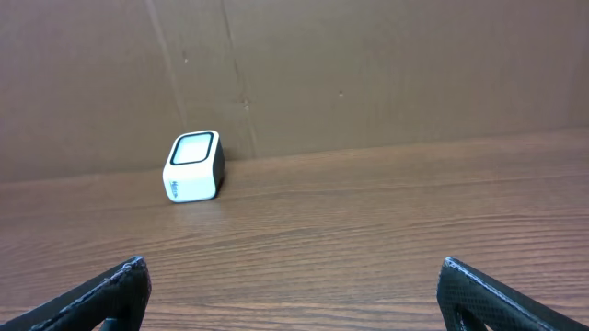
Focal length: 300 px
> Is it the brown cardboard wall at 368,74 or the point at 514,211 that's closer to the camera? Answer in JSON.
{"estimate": "point at 514,211"}
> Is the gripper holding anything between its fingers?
No, there is nothing between the gripper's fingers.
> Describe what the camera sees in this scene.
A small white device with rounded edges and a pale blue panel on top sits on a brown wood-grain surface. A plain brown panel stands behind it like a wall. Two dark gripper fingers reach in from the lower left and lower right corners.
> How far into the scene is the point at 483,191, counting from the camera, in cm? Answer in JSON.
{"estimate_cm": 42.5}
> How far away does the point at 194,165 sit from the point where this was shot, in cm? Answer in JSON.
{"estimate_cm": 51.4}
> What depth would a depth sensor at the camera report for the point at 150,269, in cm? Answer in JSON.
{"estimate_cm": 38.6}
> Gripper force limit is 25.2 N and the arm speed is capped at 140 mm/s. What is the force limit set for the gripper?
The gripper force limit is 25.2 N.
